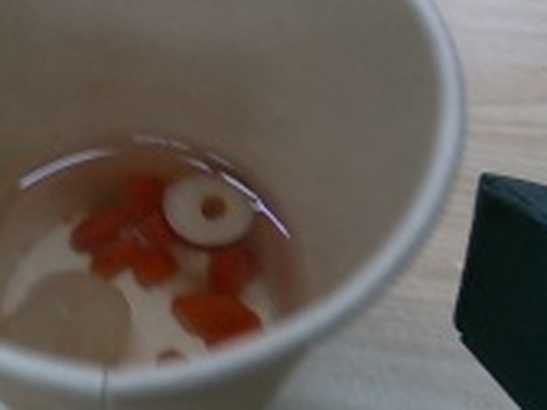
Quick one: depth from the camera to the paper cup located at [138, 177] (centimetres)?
15.1 cm
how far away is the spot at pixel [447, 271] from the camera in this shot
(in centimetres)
16.6 cm
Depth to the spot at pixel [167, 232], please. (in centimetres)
14.8 cm
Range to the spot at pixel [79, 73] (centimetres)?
12.2 cm
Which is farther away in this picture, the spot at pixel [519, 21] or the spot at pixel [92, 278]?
the spot at pixel [519, 21]
